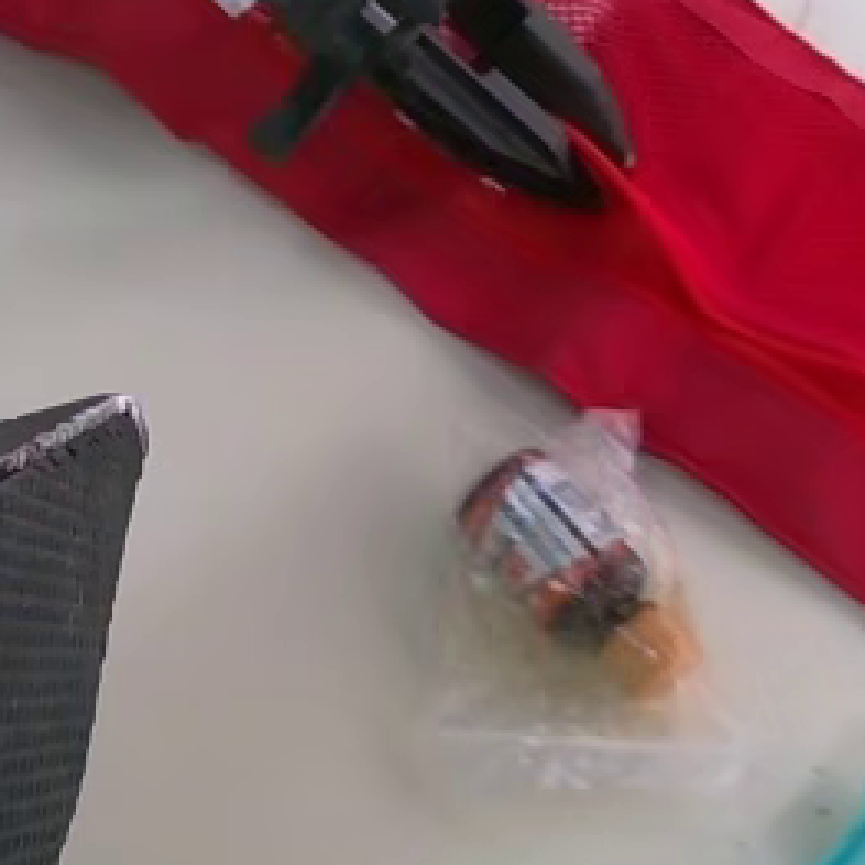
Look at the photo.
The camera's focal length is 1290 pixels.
The camera sees the small packet at (x=566, y=671) at a depth of 11.7 inches.
Measured across, the small packet at (x=566, y=671) comes to 2.5 inches.
